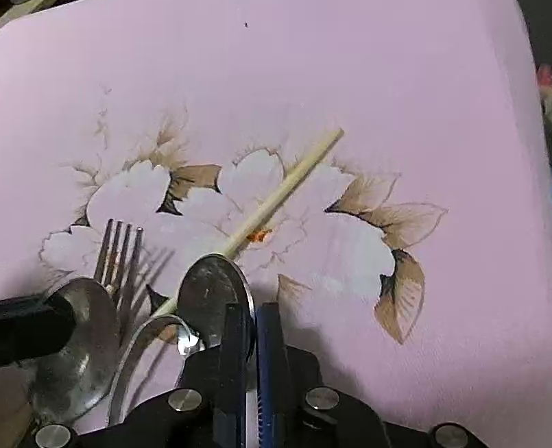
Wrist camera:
Along the viewing direction, how far away is the large metal spoon at (89, 364)? I need it in centimetres.
=> Approximately 13.8 cm.
What's the camera's distance to the wooden chopstick at (288, 185)? I need it in centimetres.
=> The wooden chopstick at (288, 185) sits about 18.3 cm away.
What is the Euclidean distance between the wooden chopstick at (288, 185) and the fork at (118, 254)? I need it in centimetres.
=> ~8.5 cm
Tell me the distance between point (257, 302) and the large metal spoon at (89, 364). I need it in centimetres.
=> Around 6.7 cm, point to point.
the fork at (118, 254) vs point (88, 320), which is further away
=> The fork at (118, 254) is the more distant one.
Is the pink flowered cloth at (343, 55) less than 40 cm away from where the picture was taken? (Y/N)
=> Y.
Say whether point (37, 271) is located less than 8.6 cm from the camera that shot this. (Y/N)
=> N.
